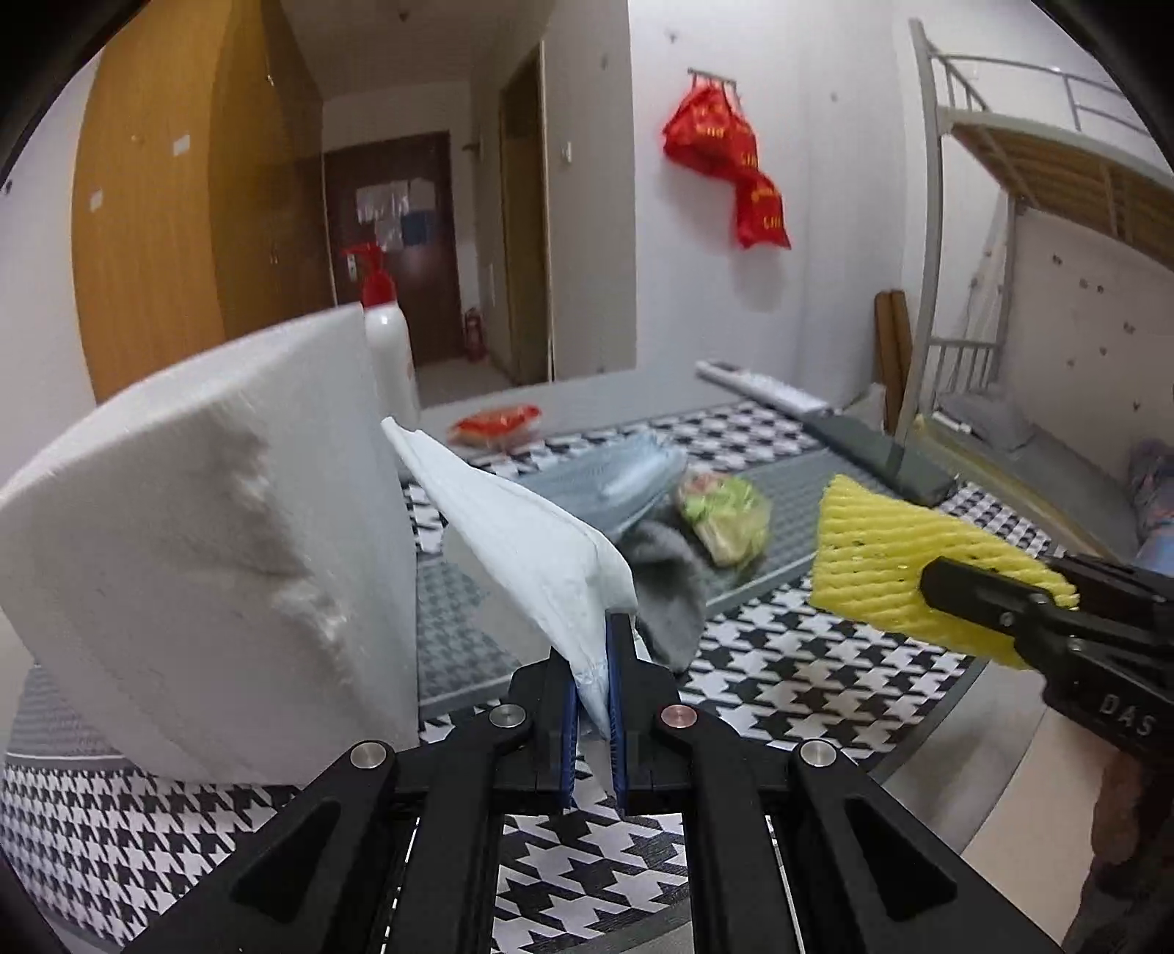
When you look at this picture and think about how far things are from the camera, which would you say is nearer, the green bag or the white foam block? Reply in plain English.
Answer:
The white foam block sits closer.
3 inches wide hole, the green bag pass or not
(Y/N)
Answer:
Y
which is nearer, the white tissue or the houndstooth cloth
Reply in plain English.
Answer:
The white tissue, it seems.
